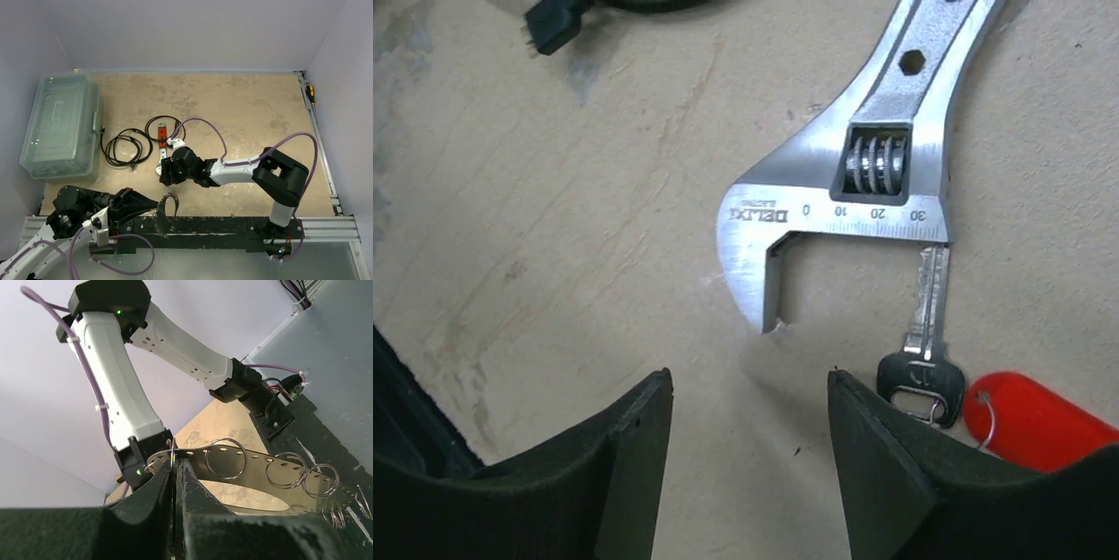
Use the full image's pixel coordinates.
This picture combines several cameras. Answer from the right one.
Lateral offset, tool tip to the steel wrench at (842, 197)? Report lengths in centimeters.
2.5 right

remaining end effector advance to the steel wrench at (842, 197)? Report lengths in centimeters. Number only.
2.8

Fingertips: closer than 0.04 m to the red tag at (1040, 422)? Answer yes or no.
No

